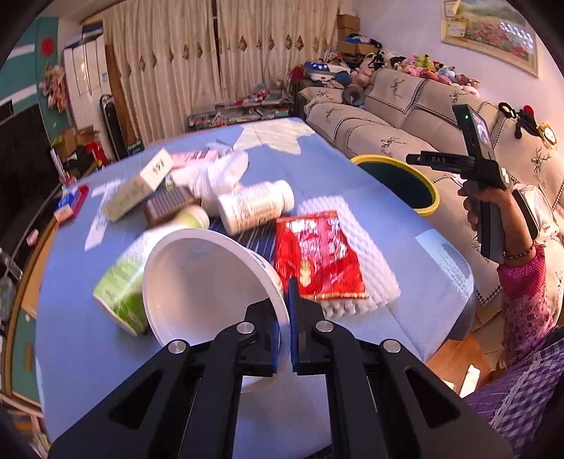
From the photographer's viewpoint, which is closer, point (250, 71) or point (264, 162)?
point (264, 162)

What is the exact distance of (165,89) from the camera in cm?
198.8

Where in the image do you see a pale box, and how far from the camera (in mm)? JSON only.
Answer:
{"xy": [141, 184], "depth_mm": 233}

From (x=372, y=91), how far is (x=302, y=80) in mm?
807

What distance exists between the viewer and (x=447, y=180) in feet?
2.770

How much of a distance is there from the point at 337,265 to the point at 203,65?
2.998 metres

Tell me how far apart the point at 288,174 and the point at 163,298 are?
0.950 ft

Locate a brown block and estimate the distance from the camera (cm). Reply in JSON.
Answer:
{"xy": [169, 205], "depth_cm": 20.5}

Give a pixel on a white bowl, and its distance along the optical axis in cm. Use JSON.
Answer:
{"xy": [197, 282], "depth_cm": 12.4}

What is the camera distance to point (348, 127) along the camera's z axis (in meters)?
1.442

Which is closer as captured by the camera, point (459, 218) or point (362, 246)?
point (362, 246)

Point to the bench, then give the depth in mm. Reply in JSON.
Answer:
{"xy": [405, 325], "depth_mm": 172}

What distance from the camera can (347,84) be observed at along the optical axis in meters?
1.905

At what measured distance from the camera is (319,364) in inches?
2.39

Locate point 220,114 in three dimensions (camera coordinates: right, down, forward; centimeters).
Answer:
(-72.9, -143.2, 229.0)

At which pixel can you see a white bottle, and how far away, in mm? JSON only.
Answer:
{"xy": [256, 207], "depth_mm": 236}

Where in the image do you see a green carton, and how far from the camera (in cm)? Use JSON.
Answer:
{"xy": [123, 293], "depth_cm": 13.6}

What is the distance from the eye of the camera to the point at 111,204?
25.1 cm

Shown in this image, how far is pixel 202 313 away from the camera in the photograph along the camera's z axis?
0.408 feet

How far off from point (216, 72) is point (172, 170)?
2.782 meters

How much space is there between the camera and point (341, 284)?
17.7cm

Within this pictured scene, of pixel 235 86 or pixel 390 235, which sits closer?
pixel 390 235

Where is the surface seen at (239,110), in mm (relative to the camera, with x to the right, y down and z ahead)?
(-497, -1481, 2306)
